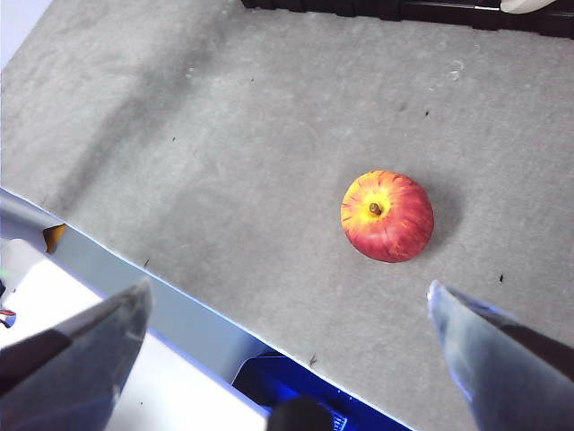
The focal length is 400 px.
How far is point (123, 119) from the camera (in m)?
0.556
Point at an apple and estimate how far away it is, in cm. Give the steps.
Location: (387, 219)
Opposite edges: (342, 205), (432, 227)
Size in the image = √((432 − 342)² + (227 − 205)²) = 93 px
Real size ≈ 6.9 cm
Distance = focal length × real size / size in the image = 400 × 6.9 / 93 = 29.7 cm
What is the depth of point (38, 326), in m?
0.468
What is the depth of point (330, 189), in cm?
39.5
